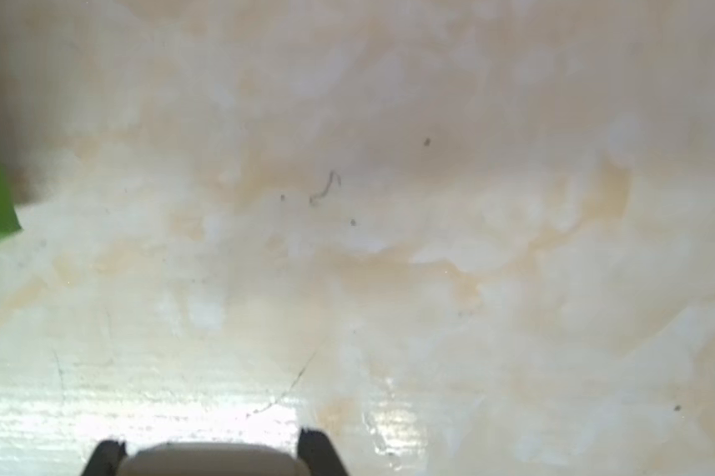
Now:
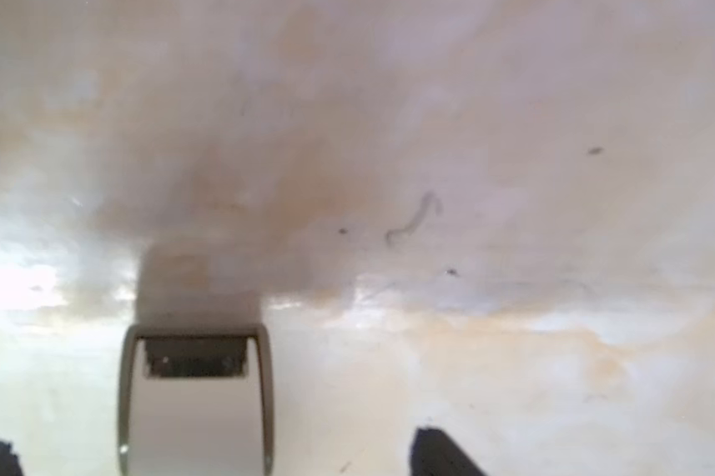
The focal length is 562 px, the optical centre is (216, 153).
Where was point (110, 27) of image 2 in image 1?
[146, 83]
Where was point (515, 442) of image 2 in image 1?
[415, 349]
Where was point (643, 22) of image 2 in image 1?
[440, 67]
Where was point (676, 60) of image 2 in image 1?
[464, 87]
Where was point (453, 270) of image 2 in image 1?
[353, 221]
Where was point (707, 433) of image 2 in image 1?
[551, 340]
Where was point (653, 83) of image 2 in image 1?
[453, 100]
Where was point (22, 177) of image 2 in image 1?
[96, 170]
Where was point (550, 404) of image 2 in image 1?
[434, 319]
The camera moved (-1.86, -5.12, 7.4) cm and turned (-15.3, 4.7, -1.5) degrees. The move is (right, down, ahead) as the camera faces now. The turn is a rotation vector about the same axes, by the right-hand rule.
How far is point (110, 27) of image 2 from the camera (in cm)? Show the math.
Same point in image 1: (146, 83)
Lens distortion: small, but non-square pixels can throw off triangulation
Depth ~ 10.2 cm
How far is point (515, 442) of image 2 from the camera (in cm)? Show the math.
Same point in image 1: (415, 349)
Lens distortion: small, but non-square pixels can throw off triangulation
Depth ~ 12.8 cm
